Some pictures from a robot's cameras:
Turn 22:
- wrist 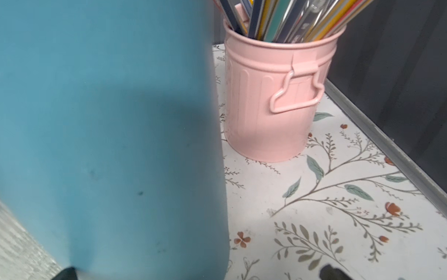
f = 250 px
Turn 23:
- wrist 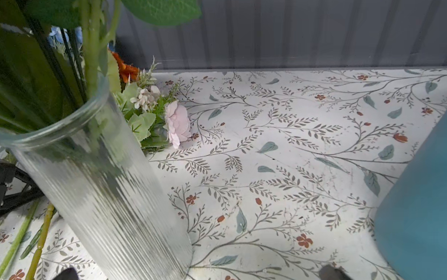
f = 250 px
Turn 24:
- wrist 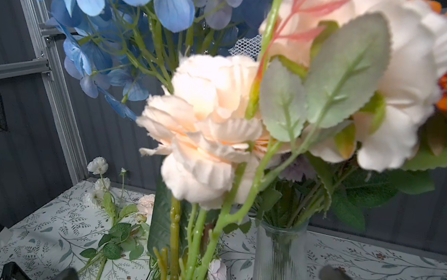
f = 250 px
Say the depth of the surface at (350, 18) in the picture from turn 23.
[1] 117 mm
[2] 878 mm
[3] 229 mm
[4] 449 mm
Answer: [4] 449 mm
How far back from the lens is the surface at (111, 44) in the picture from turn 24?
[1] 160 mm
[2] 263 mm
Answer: [1] 160 mm
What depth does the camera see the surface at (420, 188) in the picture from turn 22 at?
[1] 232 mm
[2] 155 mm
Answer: [1] 232 mm
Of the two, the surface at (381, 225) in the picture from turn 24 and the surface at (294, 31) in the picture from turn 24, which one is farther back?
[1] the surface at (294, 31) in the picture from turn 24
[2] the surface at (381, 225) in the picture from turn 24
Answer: [2] the surface at (381, 225) in the picture from turn 24
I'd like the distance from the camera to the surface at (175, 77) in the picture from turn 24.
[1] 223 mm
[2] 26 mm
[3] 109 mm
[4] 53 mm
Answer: [3] 109 mm
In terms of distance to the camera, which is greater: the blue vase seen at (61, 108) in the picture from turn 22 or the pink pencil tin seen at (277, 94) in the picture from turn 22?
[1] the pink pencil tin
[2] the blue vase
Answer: [1] the pink pencil tin
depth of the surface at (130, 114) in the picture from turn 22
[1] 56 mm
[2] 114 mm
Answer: [1] 56 mm
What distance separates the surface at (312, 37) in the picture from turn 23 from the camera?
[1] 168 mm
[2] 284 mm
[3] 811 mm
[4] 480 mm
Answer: [4] 480 mm
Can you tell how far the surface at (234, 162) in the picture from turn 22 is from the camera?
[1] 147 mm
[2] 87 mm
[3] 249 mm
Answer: [3] 249 mm
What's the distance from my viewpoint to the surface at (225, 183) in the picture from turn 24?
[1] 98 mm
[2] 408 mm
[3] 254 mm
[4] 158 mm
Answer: [1] 98 mm
